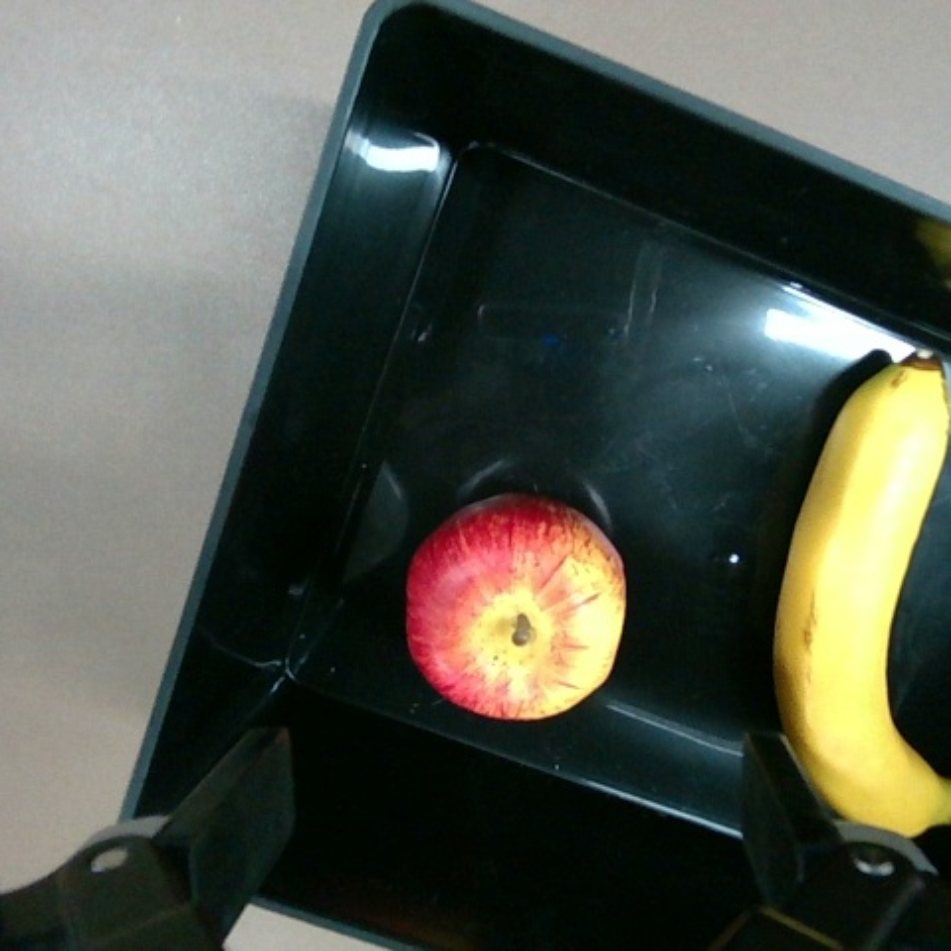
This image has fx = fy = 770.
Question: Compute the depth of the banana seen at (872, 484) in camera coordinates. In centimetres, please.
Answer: Looks like 25 cm.

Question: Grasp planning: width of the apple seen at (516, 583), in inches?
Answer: I'd put it at 3 in.

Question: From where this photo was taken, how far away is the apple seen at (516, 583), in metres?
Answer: 0.23 m, roughly.

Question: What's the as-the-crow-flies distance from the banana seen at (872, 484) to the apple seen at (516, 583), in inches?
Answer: Around 5 in, point to point.

